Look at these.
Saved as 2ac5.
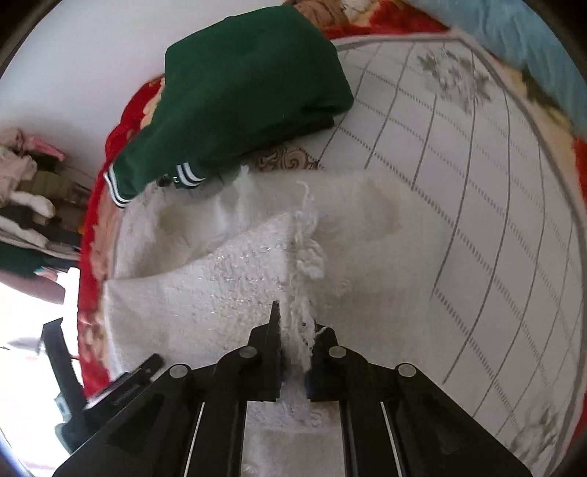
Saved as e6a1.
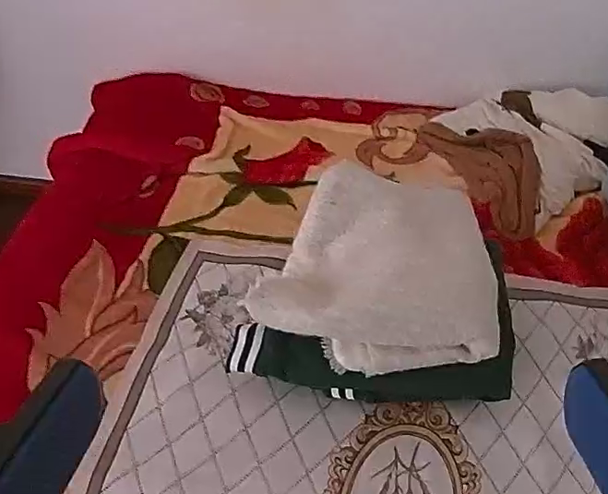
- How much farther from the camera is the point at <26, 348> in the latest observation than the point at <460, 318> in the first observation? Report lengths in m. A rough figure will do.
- 0.52 meters.
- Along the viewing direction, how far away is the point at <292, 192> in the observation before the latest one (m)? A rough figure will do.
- 0.23 meters.
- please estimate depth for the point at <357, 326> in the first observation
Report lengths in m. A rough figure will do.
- 0.17 meters.
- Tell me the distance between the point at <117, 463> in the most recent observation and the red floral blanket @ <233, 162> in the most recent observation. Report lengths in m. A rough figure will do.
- 0.56 meters.
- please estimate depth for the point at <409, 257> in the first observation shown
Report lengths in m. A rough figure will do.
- 0.18 meters.
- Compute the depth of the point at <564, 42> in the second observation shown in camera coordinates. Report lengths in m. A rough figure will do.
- 0.89 meters.
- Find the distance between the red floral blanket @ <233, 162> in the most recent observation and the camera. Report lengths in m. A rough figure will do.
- 0.96 meters.
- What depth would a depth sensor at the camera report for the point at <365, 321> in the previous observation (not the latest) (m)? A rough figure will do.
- 0.17 meters.
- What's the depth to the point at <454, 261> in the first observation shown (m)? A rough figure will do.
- 0.17 meters.
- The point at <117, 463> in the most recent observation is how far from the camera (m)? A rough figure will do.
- 0.56 meters.
